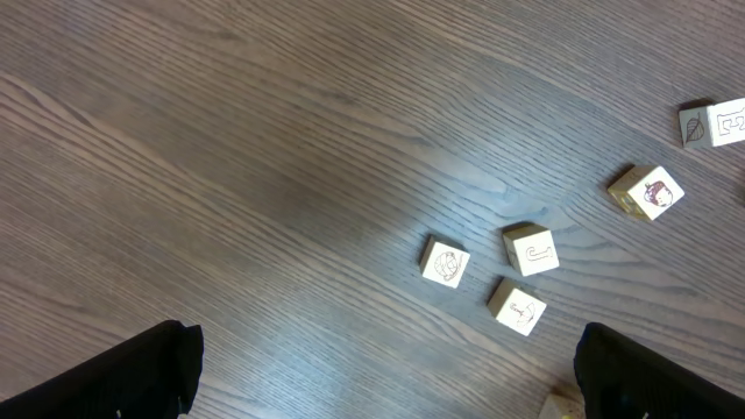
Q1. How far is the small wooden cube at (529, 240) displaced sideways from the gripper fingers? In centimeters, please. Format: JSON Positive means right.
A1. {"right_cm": 11.8}

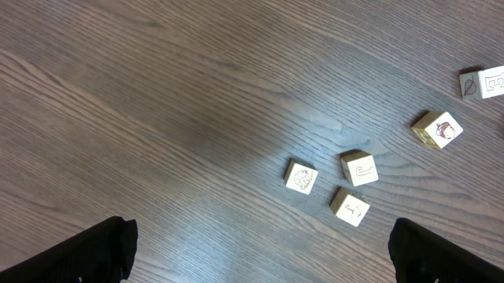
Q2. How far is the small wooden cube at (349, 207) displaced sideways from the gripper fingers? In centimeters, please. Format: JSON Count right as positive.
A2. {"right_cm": 11.2}

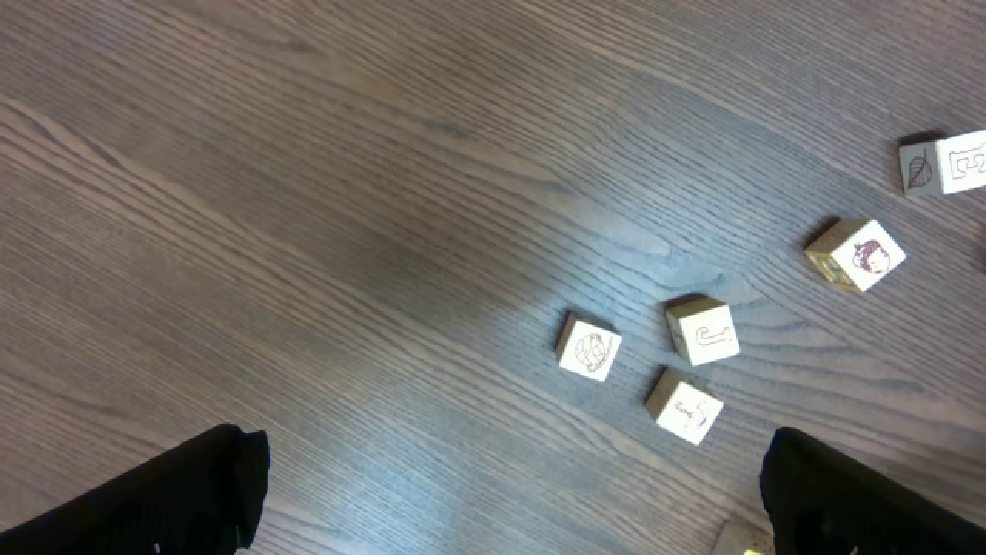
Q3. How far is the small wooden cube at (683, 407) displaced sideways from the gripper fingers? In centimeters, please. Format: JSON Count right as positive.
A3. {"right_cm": 11.2}

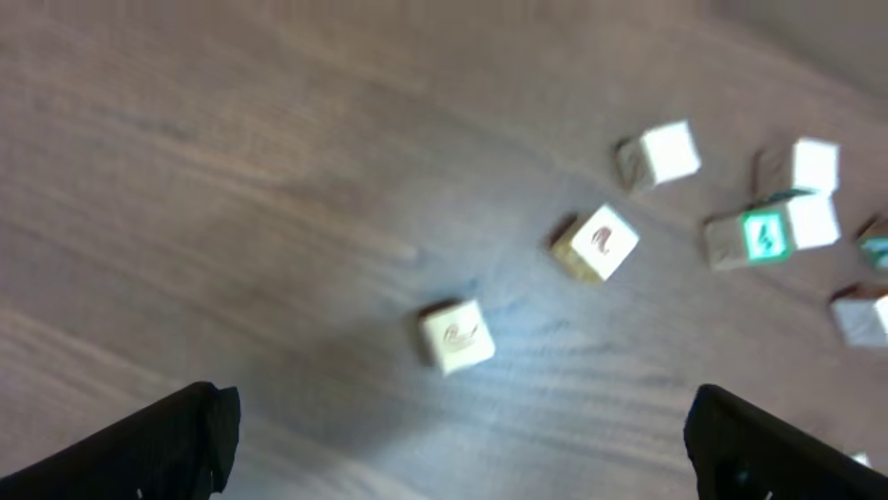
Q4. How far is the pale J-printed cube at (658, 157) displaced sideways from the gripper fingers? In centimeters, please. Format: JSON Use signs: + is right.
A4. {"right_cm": 12.7}

